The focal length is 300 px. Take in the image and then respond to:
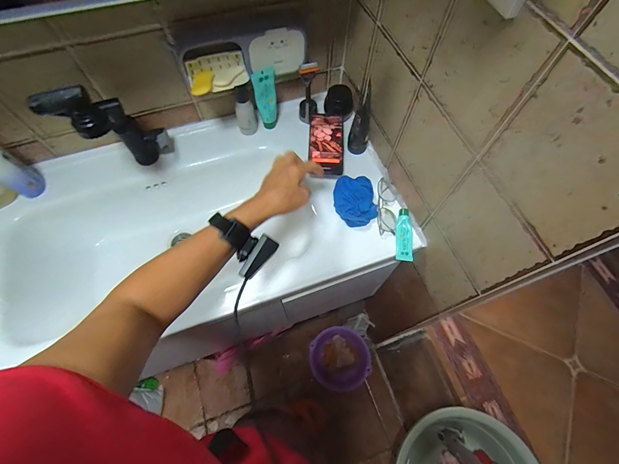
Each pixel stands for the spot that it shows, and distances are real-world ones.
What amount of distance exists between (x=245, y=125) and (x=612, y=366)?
1.598 m

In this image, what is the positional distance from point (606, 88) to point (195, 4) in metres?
0.585

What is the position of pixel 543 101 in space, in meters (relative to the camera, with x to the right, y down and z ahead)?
(0.244, -0.137, 0.315)

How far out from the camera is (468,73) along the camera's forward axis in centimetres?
39.7

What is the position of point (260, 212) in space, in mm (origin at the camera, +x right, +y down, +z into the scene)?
(-72, -28, 440)

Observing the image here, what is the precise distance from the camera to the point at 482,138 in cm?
40.6

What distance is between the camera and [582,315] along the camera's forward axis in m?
1.246

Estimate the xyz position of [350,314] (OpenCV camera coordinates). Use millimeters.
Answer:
(165, 335, 1222)

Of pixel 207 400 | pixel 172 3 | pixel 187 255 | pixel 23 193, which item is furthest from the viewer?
pixel 207 400

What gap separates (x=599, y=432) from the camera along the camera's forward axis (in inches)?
44.57

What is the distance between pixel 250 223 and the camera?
43.9 centimetres

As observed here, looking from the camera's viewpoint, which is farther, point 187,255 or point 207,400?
point 207,400

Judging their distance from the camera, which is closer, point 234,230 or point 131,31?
point 234,230

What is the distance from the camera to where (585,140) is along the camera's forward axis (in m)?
0.290

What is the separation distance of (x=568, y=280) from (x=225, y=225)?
148.7cm

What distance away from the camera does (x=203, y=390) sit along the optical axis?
3.922ft

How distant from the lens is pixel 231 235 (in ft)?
1.360

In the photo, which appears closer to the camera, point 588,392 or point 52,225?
point 52,225

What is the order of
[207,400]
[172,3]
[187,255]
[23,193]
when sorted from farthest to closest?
[207,400]
[23,193]
[172,3]
[187,255]

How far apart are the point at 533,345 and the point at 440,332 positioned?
14.27 inches

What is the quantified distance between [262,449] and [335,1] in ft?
2.548

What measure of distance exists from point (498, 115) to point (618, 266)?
164.9 centimetres

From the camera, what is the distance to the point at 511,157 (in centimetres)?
37.3
